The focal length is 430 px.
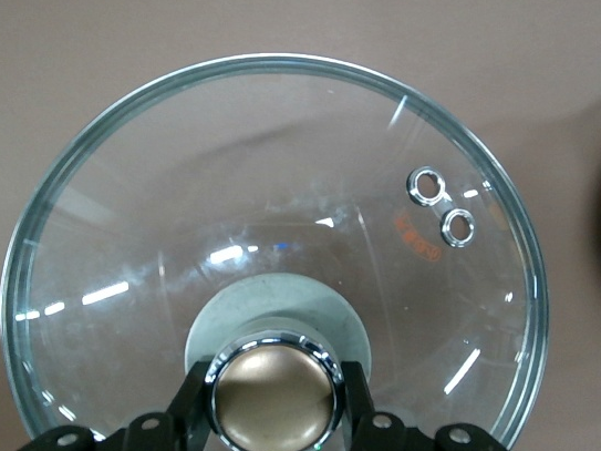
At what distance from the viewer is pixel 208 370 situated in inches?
5.51

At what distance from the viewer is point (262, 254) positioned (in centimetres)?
27.5

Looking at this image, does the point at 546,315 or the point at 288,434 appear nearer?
the point at 288,434

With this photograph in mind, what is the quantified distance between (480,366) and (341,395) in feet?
0.36

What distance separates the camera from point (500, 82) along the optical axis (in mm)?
317

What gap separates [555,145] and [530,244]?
0.18 m

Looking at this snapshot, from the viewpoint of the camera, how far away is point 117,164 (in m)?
0.27

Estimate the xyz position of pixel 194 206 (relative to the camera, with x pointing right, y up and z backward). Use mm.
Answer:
(-69, 12, -279)

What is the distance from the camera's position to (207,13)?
0.31 m

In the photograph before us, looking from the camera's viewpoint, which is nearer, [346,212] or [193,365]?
[193,365]

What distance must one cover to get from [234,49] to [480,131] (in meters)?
0.20

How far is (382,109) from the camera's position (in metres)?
0.28

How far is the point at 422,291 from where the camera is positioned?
0.890 ft

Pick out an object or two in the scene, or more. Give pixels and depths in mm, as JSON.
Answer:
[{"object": "lid", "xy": [278, 229], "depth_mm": 271}]

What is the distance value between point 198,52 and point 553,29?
0.26 meters

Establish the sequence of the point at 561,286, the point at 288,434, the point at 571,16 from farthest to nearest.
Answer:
the point at 561,286
the point at 571,16
the point at 288,434

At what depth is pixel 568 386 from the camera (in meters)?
0.35

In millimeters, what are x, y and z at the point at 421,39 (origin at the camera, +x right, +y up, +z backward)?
(89, 137, -312)
